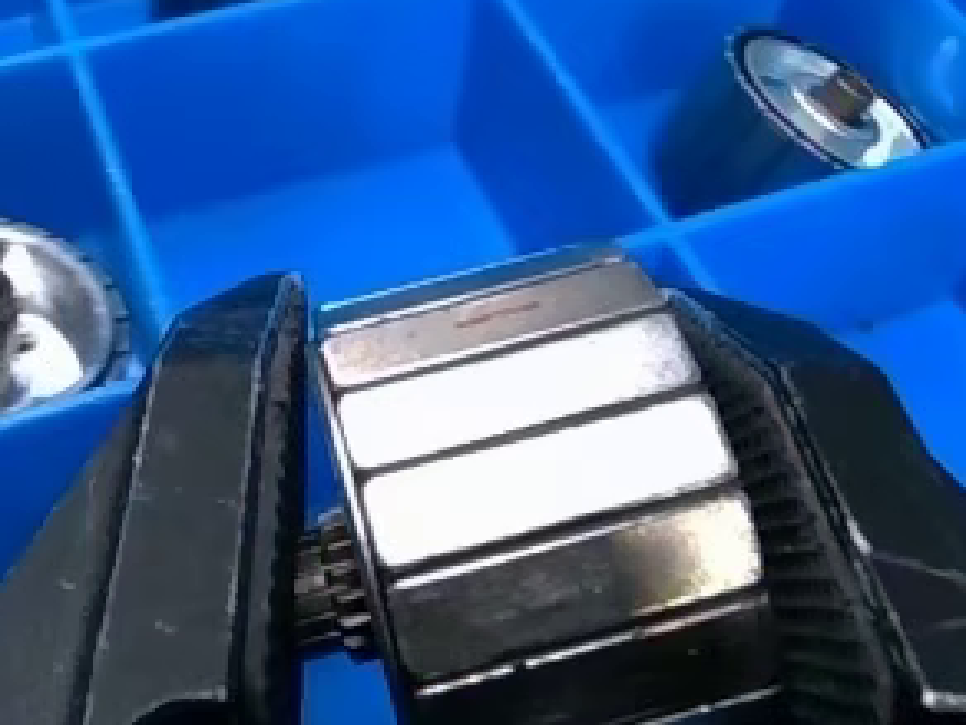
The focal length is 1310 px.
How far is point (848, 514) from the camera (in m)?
0.068
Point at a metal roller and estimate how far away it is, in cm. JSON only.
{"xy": [782, 114], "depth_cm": 16.2}
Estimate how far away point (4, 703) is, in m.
0.062
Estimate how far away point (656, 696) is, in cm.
7.2
